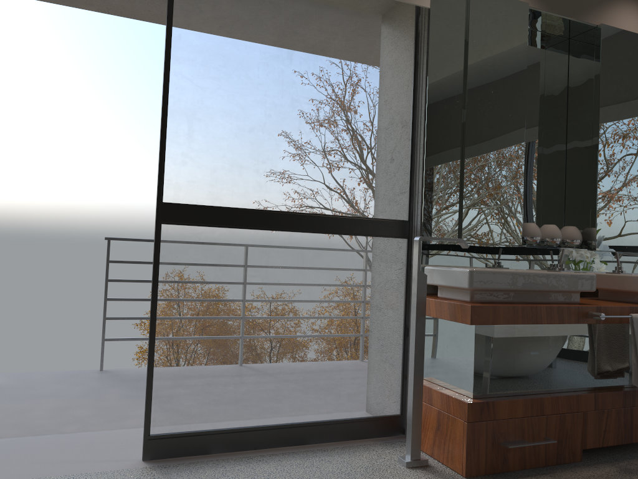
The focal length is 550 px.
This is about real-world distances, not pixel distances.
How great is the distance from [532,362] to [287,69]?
3549 mm

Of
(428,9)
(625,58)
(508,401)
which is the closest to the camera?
(508,401)

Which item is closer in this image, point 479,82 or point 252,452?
point 252,452

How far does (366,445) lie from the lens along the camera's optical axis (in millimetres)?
2614

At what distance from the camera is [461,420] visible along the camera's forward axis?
230 centimetres

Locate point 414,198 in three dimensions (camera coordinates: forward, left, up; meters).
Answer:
(2.82, -0.48, 0.18)

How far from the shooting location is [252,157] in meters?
4.84

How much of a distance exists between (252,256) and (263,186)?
625mm

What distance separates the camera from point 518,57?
2.99 meters

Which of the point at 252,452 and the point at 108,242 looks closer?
the point at 252,452

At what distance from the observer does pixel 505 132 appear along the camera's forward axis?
2.94m

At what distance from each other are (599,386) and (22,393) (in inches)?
124

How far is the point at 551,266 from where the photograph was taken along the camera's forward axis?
10.1 feet

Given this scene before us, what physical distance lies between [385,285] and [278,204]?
7.32ft

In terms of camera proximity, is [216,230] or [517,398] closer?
[517,398]

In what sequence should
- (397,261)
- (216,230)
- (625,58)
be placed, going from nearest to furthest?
(625,58) < (216,230) < (397,261)

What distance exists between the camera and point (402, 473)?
2.29 meters

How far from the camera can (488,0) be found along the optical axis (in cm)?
291

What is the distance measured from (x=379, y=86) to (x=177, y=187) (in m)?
3.88

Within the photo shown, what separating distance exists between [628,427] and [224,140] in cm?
371

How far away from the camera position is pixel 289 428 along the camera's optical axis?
255cm

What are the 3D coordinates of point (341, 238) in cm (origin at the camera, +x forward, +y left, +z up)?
(480, -19, -4)

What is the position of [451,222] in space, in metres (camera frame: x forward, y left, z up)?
(2.82, -0.68, 0.06)
